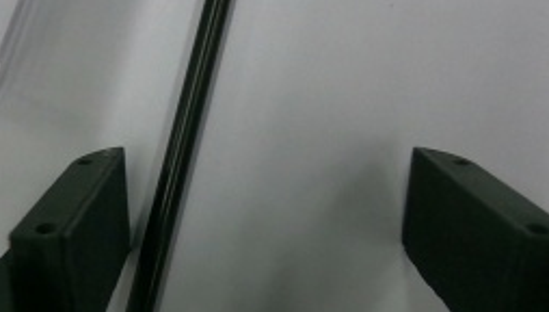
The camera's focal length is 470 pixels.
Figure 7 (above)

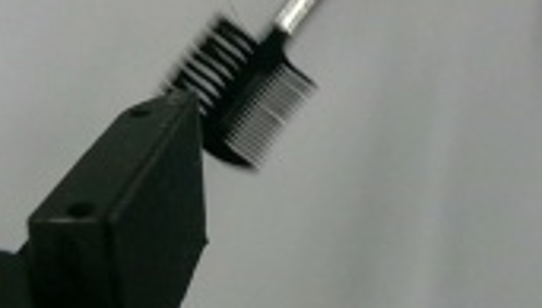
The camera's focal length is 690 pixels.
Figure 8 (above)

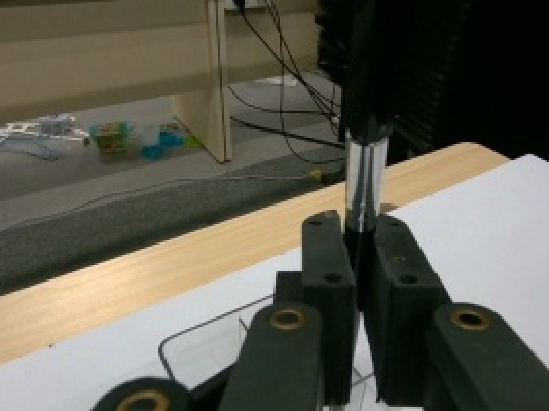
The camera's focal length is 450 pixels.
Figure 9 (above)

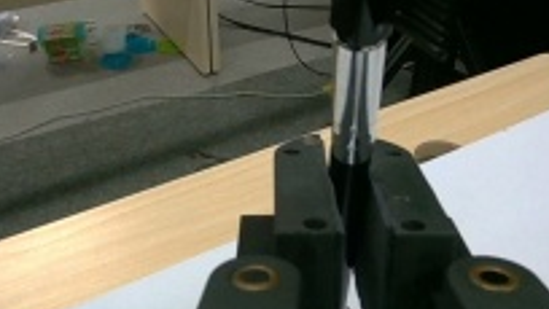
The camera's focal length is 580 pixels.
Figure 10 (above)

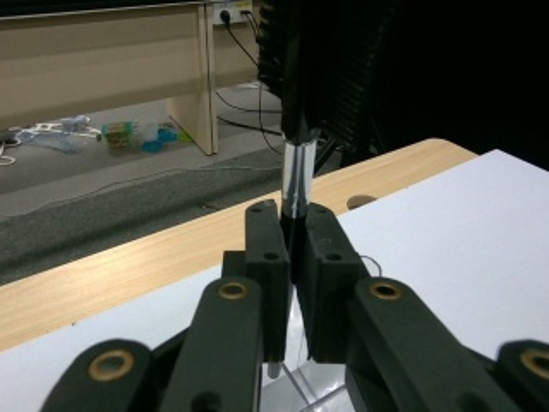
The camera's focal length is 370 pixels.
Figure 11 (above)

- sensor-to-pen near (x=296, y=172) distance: 9.3 centimeters.
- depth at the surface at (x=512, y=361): 5.9 centimeters.
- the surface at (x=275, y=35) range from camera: 8.2 centimeters.
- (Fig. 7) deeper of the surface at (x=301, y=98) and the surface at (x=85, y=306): The surface at (x=301, y=98).
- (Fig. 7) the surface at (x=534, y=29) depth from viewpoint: 11.8 centimeters.
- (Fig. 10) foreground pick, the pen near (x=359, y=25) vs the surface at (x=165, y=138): The pen near (x=359, y=25).
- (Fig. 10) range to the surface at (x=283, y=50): 195.1 centimeters.
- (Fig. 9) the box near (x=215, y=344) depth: 22.7 centimeters.
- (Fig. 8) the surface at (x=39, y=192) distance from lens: 23.6 centimeters.
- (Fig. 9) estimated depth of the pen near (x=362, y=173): 9.0 centimeters.
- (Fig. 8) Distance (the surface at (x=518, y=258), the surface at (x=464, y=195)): 2.4 centimeters.
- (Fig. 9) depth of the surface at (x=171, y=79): 157.5 centimeters.
